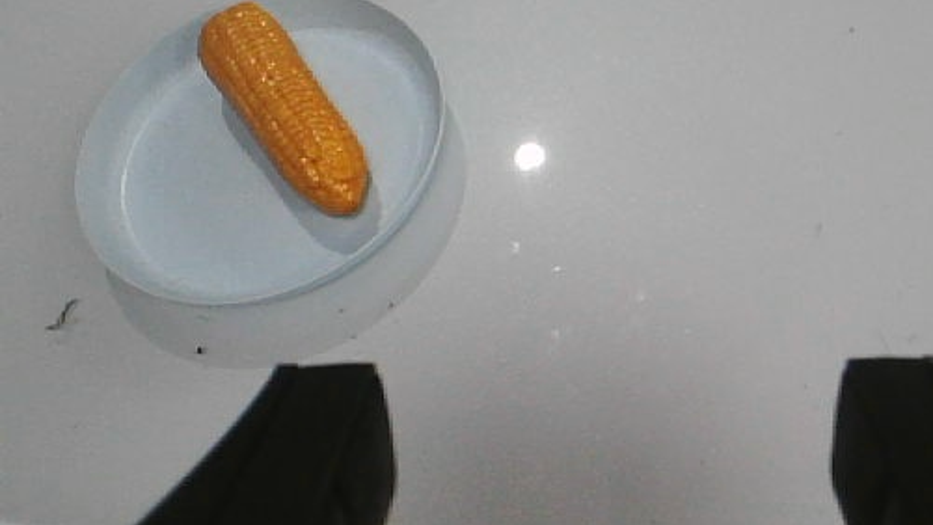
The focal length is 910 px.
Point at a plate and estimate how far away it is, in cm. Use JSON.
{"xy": [189, 213], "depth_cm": 45.9}
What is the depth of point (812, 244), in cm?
41.7
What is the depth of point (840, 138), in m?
0.443
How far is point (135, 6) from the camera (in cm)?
53.7
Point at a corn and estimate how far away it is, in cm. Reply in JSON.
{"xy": [250, 56], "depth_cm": 45.0}
